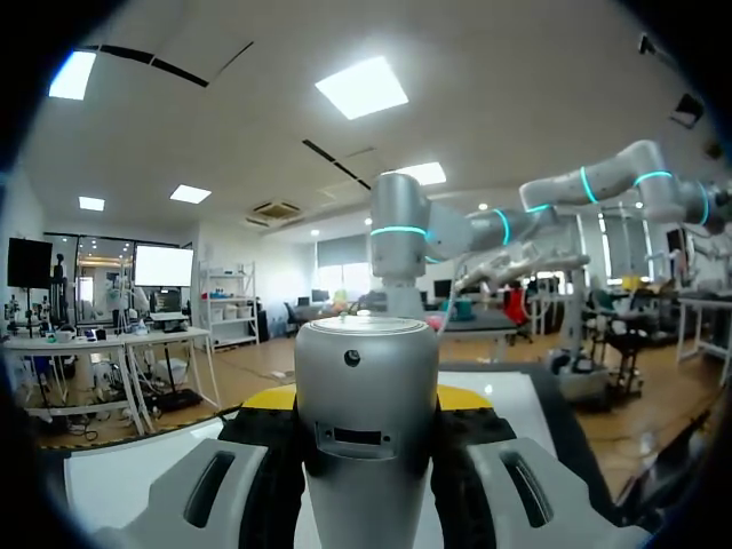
Query: What's the camera depth reading for the point at [195, 160]?
Result: 2.05 metres
Query: What's the camera depth reading for the point at [411, 111]?
Result: 1.84 metres
Query: What's the camera depth reading for the point at [245, 367]?
Result: 3.00 metres
Query: What's the camera depth reading for the point at [301, 201]?
Result: 3.93 metres
Query: What's the camera depth reading for the point at [336, 241]?
Result: 5.87 metres
Query: What's the camera depth reading for the point at [333, 167]?
Result: 2.88 metres
